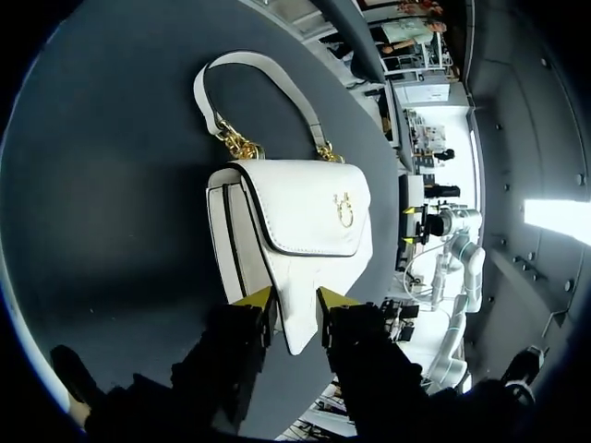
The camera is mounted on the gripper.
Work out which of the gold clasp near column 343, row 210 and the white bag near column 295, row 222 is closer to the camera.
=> The white bag is closest.
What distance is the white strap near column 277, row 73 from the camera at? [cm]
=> The camera is 17.7 centimeters from the white strap near column 277, row 73.
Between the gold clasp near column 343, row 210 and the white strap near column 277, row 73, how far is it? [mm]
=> Roughly 171 millimeters in a straight line.
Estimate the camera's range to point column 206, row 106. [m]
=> Roughly 0.116 meters from the viewpoint.
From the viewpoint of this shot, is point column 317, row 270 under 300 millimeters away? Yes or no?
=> yes
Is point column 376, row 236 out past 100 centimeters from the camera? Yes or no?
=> no
